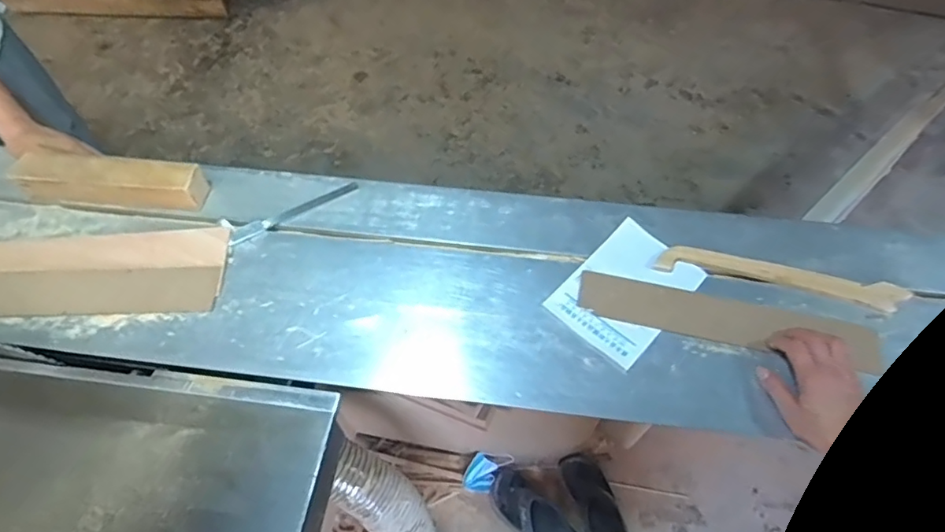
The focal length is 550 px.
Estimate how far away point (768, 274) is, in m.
0.78
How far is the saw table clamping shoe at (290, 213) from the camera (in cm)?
86.1
